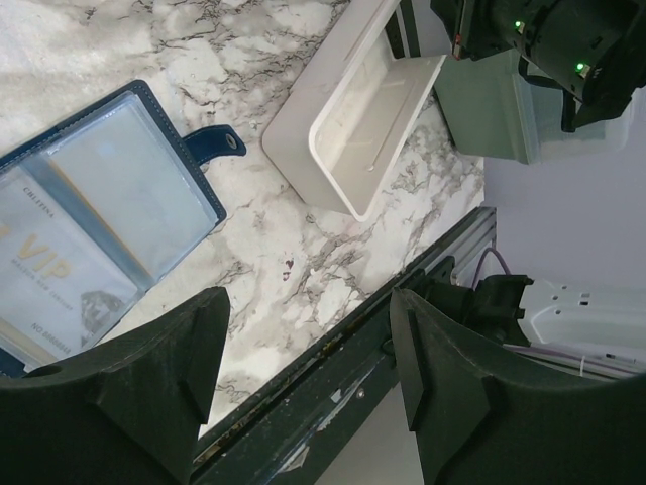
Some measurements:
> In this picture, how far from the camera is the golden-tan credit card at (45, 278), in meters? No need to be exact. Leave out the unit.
0.20
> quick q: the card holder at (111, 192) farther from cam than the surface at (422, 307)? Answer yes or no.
yes
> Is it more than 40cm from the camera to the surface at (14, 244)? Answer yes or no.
no
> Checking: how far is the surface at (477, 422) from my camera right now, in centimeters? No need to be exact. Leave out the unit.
7
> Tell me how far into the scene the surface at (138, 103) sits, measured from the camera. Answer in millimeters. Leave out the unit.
224
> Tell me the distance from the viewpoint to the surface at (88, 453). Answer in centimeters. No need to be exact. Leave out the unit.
6
